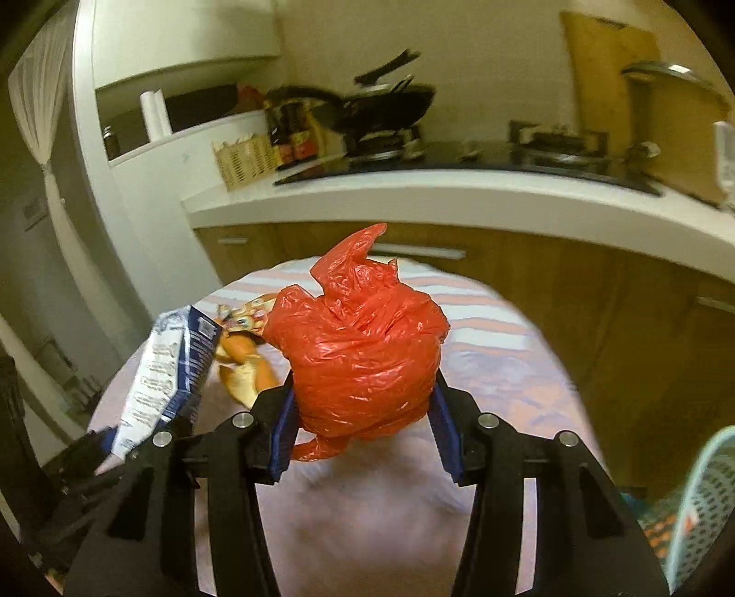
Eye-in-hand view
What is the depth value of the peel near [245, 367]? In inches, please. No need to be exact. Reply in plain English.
Approximately 10 inches.
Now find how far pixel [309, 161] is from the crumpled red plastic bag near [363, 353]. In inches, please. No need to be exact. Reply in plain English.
Around 40 inches, point to point.
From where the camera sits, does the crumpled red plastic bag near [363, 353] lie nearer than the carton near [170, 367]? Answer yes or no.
yes
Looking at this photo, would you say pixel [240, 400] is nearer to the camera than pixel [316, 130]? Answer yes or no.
yes
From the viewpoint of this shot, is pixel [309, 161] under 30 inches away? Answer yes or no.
no
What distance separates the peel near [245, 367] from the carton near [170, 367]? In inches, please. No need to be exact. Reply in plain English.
Somewhere around 4 inches.
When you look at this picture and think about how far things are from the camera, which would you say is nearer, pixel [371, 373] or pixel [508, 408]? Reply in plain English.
Pixel [371, 373] is closer to the camera.
